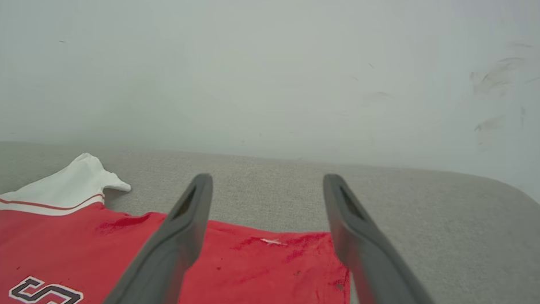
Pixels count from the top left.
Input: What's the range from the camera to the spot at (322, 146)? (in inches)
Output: 24.1 inches
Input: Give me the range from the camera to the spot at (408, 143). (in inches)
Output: 22.8 inches
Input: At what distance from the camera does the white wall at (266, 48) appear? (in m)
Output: 0.537 metres
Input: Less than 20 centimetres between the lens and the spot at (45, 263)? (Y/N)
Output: N
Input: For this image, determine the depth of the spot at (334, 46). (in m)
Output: 0.518 metres
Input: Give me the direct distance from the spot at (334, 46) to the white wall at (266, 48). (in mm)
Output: 124 millimetres
